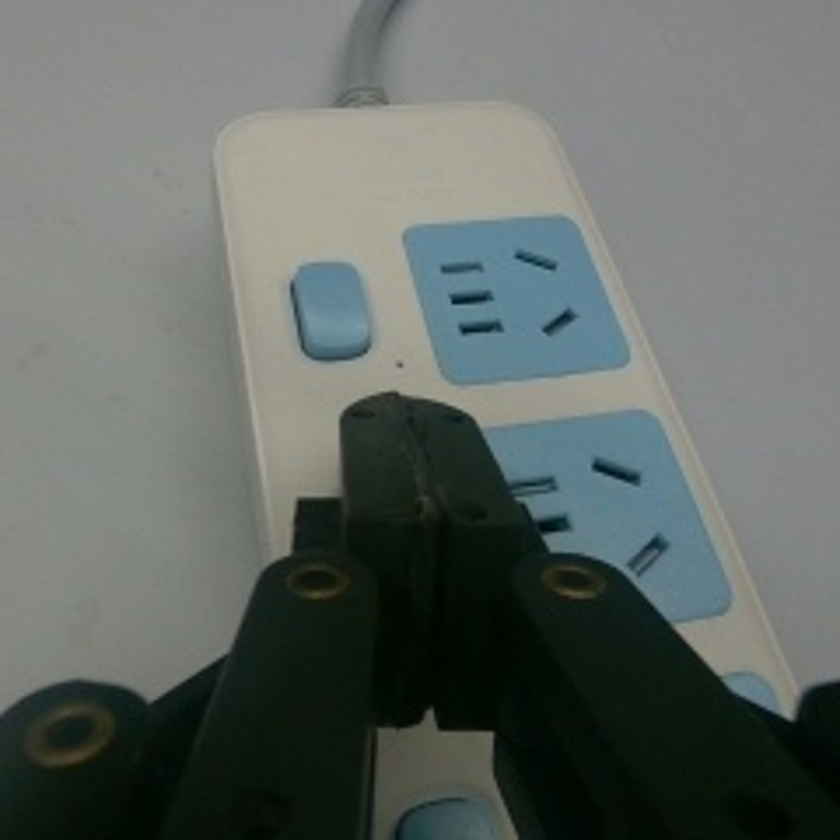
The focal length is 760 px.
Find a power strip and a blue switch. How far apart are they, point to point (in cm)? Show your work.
Power strip: at (425, 278), depth ≈ 13.3 cm
Blue switch: at (334, 320), depth ≈ 12.5 cm
Difference across the image ≈ 1.8 cm
Depth difference = 13.3 - 12.5 = 0.8 cm
Straight-line distance = √(difference across the image² + depth difference²) = √(1.8² + 0.8²) = 2.0 cm
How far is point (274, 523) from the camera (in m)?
0.095
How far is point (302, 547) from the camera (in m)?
0.081
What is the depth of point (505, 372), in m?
0.125
